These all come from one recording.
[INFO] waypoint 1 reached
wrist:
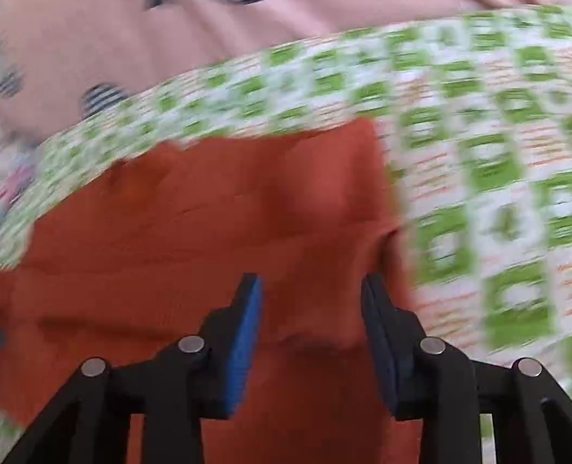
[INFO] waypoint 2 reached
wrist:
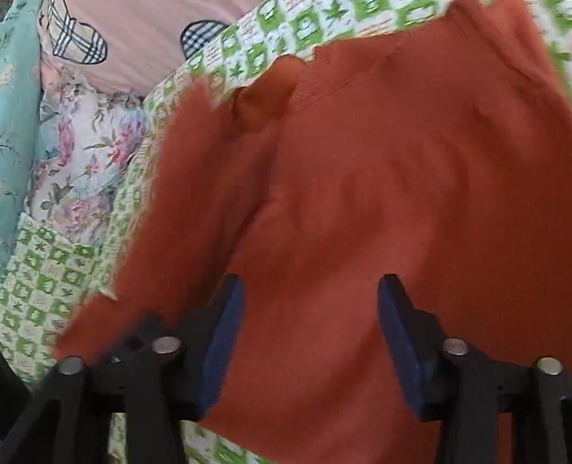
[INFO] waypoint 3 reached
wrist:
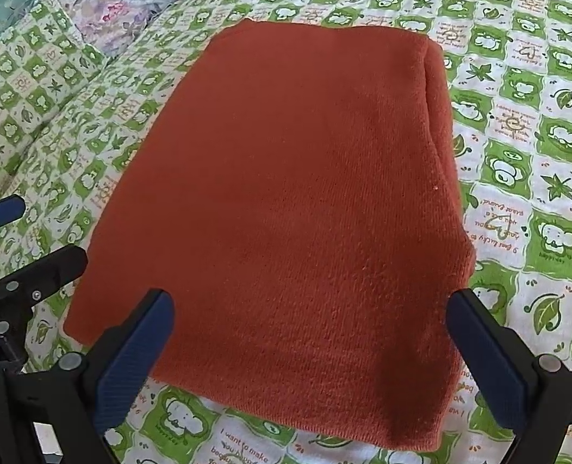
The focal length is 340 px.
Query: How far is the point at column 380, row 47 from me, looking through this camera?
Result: around 0.226 meters
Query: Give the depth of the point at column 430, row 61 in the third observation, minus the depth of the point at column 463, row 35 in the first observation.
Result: -0.041 meters
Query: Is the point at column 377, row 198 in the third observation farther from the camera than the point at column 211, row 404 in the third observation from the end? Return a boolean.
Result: true
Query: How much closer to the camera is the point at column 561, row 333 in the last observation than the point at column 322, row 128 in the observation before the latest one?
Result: 0.100 meters
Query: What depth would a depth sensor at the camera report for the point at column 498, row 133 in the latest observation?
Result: around 0.204 meters
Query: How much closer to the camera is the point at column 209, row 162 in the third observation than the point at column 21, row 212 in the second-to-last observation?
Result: 0.365 meters
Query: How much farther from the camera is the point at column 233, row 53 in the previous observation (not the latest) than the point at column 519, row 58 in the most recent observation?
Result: 0.164 meters
